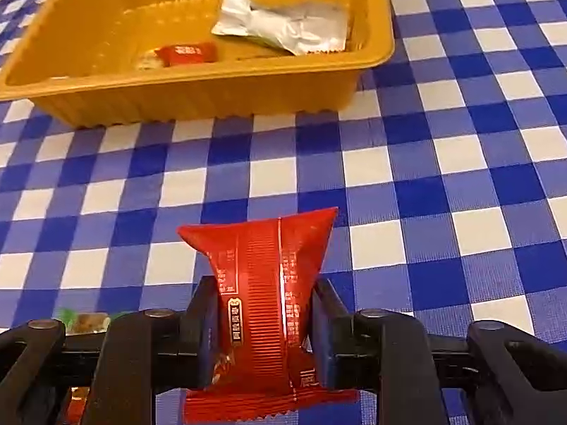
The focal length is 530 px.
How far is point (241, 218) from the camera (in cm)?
29.4
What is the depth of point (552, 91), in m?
0.308
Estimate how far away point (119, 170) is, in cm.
34.1
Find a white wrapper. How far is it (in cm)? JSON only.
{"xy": [309, 27], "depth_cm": 36.2}
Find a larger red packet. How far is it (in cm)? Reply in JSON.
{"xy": [266, 263], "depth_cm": 13.2}
